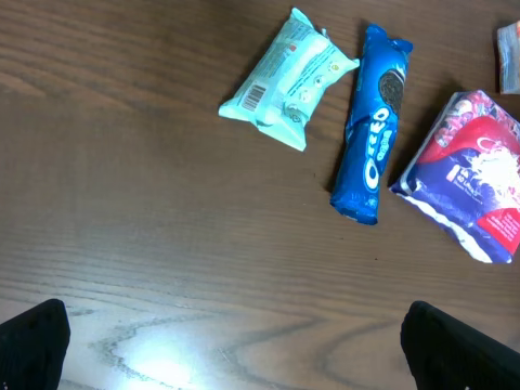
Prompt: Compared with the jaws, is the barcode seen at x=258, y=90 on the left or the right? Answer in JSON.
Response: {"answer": "right"}

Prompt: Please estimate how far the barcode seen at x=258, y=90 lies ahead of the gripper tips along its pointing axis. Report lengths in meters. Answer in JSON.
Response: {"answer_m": 0.248}

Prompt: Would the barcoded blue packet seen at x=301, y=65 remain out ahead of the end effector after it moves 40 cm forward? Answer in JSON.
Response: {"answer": false}

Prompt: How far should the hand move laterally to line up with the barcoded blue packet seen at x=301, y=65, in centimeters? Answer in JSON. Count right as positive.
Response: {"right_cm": 6.1}

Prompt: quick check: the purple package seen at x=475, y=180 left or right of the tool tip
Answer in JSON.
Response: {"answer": "right"}

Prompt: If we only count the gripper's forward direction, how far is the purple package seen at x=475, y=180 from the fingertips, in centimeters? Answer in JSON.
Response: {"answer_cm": 23.0}

